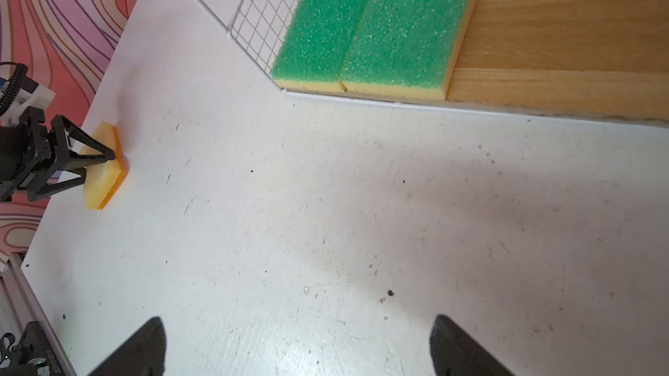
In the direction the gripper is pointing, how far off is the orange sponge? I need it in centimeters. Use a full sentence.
Only counting the approach direction, the orange sponge is forward of the fingertip plane by 28.1 centimetres.
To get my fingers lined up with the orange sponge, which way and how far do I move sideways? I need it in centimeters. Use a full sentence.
Lining my fingers up with the orange sponge takes a sideways move of 26.7 centimetres left.
